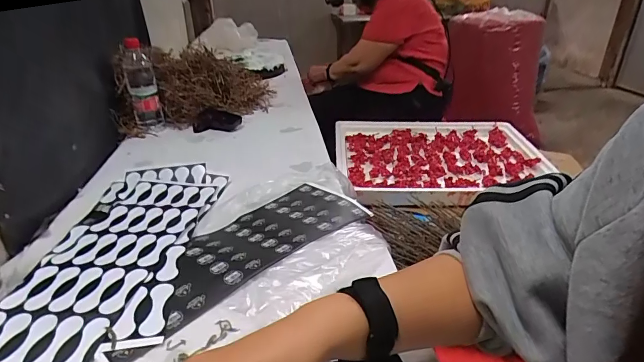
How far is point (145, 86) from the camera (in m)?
0.932
